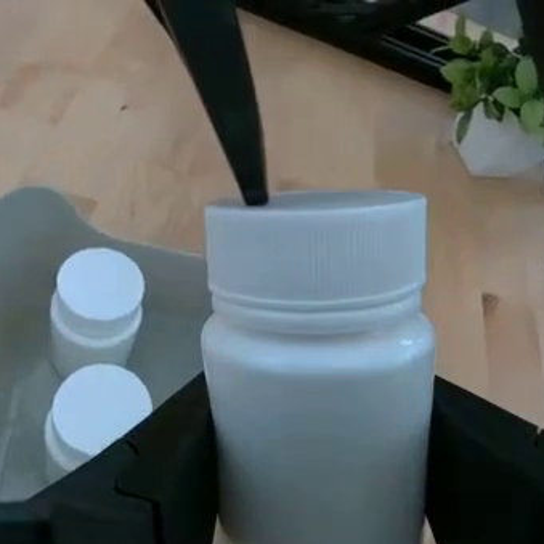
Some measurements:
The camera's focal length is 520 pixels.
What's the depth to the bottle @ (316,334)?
3.0 inches

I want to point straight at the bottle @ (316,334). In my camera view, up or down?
up

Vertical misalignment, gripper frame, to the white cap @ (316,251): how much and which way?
1.4 inches up

